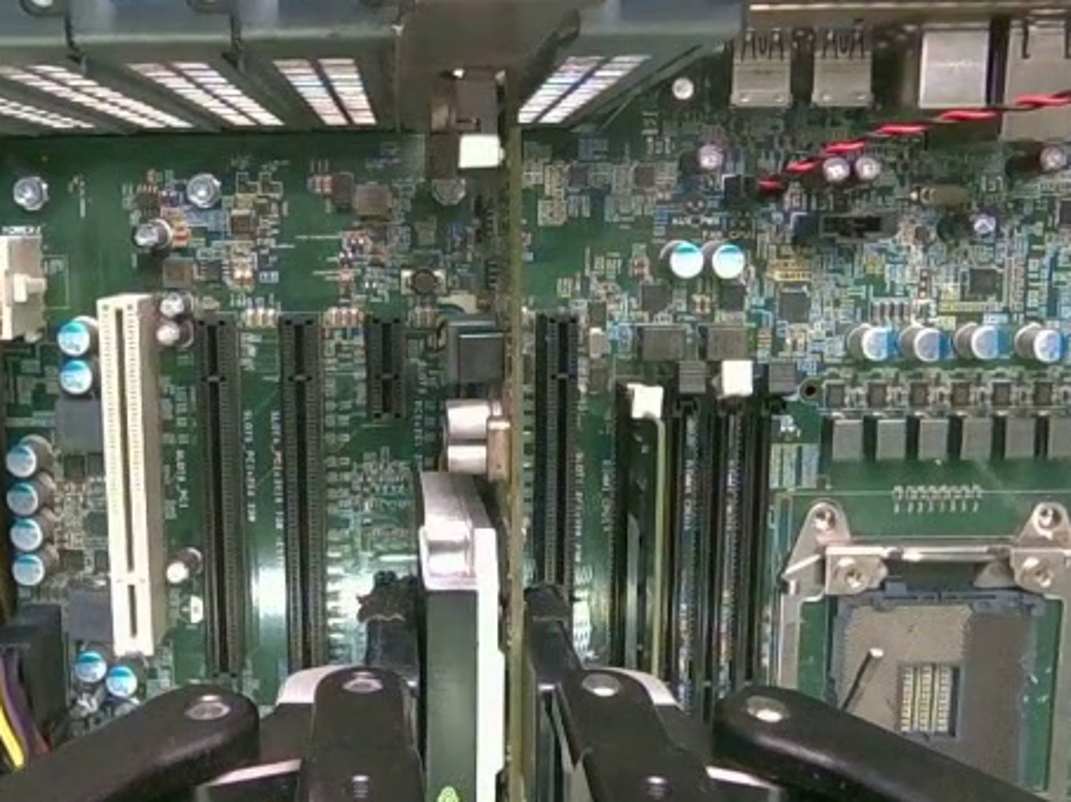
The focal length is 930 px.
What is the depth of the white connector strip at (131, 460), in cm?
22.2
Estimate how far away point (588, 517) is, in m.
0.229
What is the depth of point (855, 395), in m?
0.226
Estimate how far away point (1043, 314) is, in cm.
22.3
